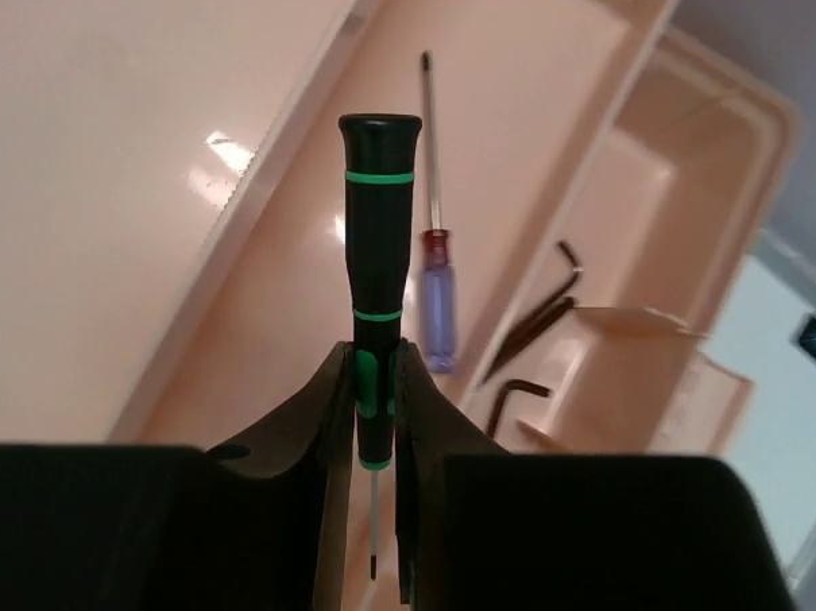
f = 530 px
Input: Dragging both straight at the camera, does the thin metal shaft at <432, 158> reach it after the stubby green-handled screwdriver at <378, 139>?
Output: yes
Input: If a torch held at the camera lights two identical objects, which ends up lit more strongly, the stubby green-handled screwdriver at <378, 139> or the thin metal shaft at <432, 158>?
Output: the stubby green-handled screwdriver
